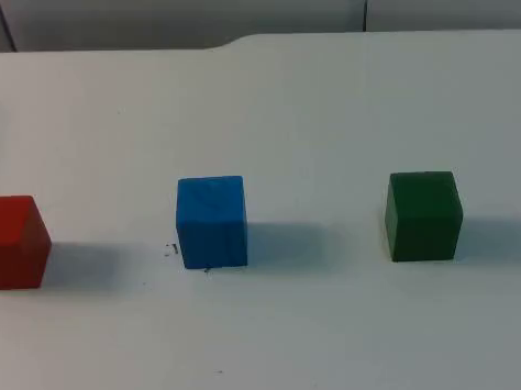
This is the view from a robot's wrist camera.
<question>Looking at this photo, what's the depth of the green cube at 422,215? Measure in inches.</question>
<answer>19 in.</answer>
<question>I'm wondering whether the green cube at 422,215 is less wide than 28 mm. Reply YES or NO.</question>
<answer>NO.</answer>
